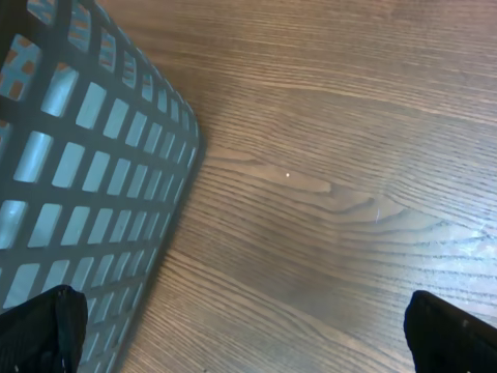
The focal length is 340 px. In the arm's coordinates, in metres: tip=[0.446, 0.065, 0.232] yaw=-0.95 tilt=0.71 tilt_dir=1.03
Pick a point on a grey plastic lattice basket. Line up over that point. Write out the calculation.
Grey plastic lattice basket: pixel (58, 141)
Going straight down, the gripper lands at: (321, 267)
Gap right in the image ≈ -0.115 m
Gap up in the image ≈ 0.071 m
Image right, in the arm's axes = (cos(yaw), sin(yaw)) = (cos(-0.95), sin(-0.95)) = (0.582, -0.813)
Image up, in the arm's axes = (-sin(yaw), cos(yaw)) = (0.813, 0.582)
Move = gap right * image right + gap up * image up = -0.115 * (0.582, -0.813) + 0.071 * (0.813, 0.582) = (-0.009, 0.135) m
New position = tip + move = (0.446, 0.065) + (-0.009, 0.135) = (0.437, 0.200) m
Length of the move = sqrt((-0.009)^2 + 0.135^2) = 0.135 m
Already lined up (within 0.02 m)? 0.135 >= 0.02, so no
